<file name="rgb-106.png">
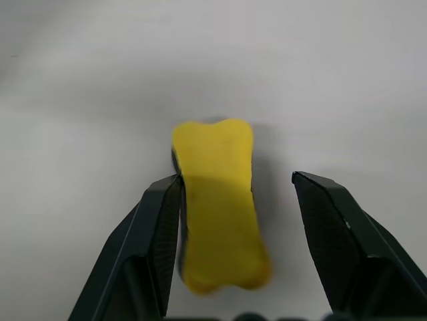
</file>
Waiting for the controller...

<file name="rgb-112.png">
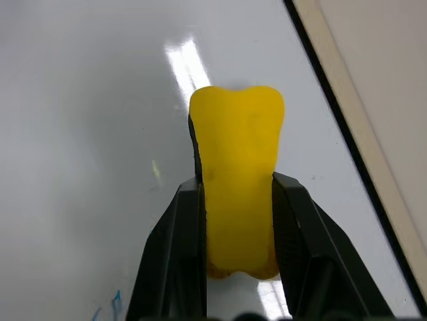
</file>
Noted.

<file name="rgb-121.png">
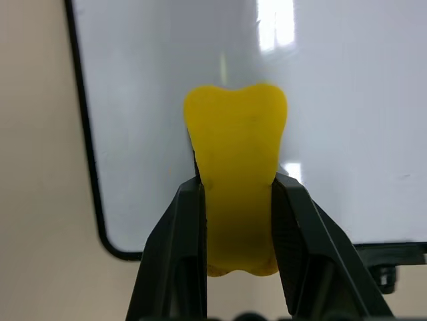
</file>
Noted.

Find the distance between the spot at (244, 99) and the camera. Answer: 8.6 cm
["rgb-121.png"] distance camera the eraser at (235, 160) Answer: 8.4 cm
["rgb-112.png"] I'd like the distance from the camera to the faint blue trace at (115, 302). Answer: 10.7 cm
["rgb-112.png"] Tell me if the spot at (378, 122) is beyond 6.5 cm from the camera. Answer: yep
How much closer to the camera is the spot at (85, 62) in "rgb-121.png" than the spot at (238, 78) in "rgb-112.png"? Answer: 2.0 cm
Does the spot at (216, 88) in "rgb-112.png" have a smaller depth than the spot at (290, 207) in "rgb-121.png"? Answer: nope
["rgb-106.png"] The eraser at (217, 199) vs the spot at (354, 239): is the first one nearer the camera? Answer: nope
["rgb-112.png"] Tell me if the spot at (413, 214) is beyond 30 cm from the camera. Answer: nope
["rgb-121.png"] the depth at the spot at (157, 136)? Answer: 10.4 cm
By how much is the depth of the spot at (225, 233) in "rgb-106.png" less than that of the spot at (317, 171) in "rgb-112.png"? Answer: 2.2 cm
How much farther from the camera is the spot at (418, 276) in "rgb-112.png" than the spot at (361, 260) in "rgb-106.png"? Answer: 5.4 cm
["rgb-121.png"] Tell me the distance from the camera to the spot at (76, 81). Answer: 10.0 cm
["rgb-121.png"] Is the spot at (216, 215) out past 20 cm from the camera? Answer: nope
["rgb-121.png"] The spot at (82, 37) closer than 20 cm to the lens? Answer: yep
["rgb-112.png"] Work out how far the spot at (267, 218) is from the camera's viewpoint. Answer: 9.0 cm
